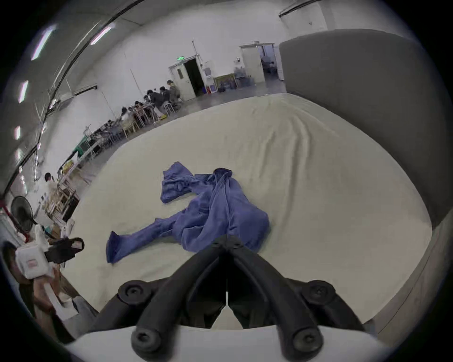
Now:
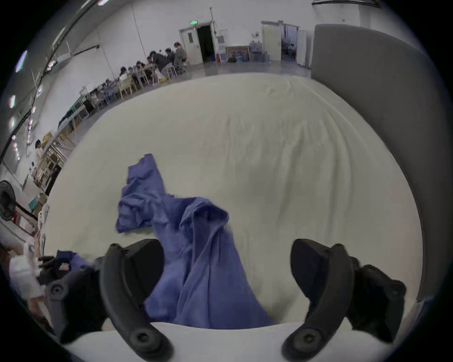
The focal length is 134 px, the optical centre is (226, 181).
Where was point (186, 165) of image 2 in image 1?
[205, 161]
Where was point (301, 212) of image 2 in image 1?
[274, 166]
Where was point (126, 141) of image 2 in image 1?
[155, 159]
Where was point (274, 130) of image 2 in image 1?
[255, 134]
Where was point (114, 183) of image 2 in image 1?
[153, 181]
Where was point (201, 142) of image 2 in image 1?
[212, 149]
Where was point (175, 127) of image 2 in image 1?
[192, 145]
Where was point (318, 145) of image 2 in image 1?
[285, 135]
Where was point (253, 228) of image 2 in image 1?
[247, 178]
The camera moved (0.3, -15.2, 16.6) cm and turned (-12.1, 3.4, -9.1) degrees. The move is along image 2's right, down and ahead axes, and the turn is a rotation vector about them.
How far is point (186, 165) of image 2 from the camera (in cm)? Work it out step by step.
Match in image 1: (205, 161)
Lens distortion: small
Without the rotation = (205, 161) rotated by (12.1, -3.4, 9.1) degrees = (201, 126)
Disparity in y = 126 - 165 = -39 px
Pixels from centre = 126 - 181 = -55 px
Depth = (focal length × move down - pixels from centre × move ahead) / disparity = (134 × (-15.2) - (-55) × 16.6) / (-39) = (-2036.8 - (-913)) / (-39) = -1123.8 / (-39) = 28.8 cm
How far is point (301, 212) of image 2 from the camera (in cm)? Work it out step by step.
Match in image 1: (274, 166)
Lens distortion: too large to triangulate
Estimated depth ≈ 20.2 cm
